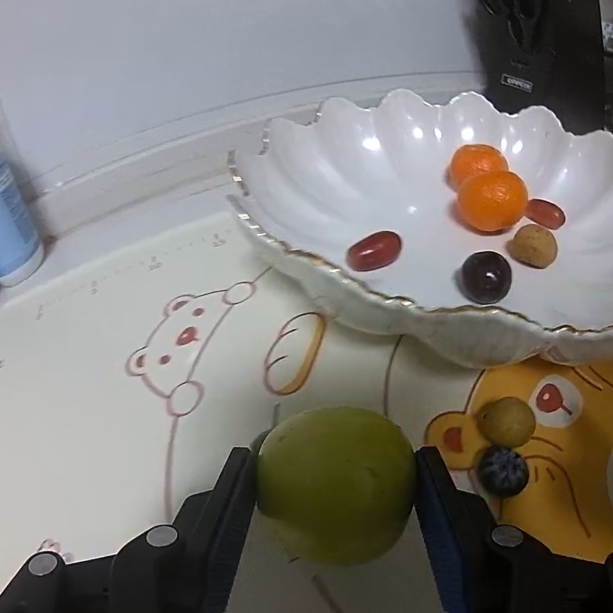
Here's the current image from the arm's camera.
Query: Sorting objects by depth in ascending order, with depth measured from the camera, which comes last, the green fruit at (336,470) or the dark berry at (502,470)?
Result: The dark berry.
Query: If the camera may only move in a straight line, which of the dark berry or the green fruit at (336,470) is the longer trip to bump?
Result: The dark berry.
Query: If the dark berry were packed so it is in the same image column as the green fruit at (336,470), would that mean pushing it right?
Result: No.
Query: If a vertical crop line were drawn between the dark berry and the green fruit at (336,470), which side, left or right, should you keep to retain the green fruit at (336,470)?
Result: Left.
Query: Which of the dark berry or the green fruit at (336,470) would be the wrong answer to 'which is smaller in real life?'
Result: The green fruit.
